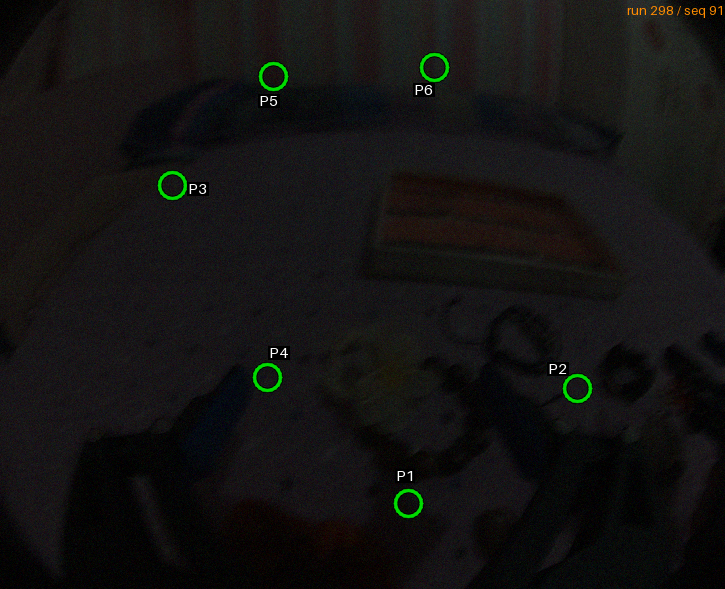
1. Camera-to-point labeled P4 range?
204 millimetres
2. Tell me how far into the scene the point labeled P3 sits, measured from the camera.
556 millimetres
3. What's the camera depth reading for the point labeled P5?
1179 millimetres
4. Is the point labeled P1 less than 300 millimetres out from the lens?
yes
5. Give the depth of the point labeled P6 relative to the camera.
1149 millimetres
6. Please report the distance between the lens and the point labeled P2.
180 millimetres
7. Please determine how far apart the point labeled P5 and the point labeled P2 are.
1760 millimetres
